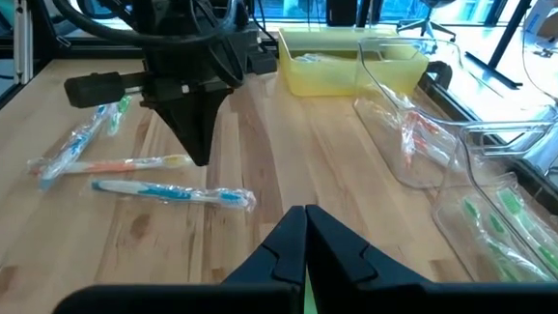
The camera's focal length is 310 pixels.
Query: Along the viewing direction, how far away is point <381, 55>?
Result: roughly 54.6 centimeters
Query: From where this photo was taken, how far away is point <552, 272>?
Result: roughly 28.4 centimeters
Query: How much distance separates the camera from point <395, 140>?
Result: roughly 45.5 centimeters
Query: Estimate the camera's range to point <46, 89>.
Result: roughly 52.3 centimeters
Query: From where the camera is, is point <536, 60> the more distant one compared to point <451, 16>?
Result: no
Query: Could you estimate how far point <479, 5> is from the camera?
Result: roughly 369.7 centimeters
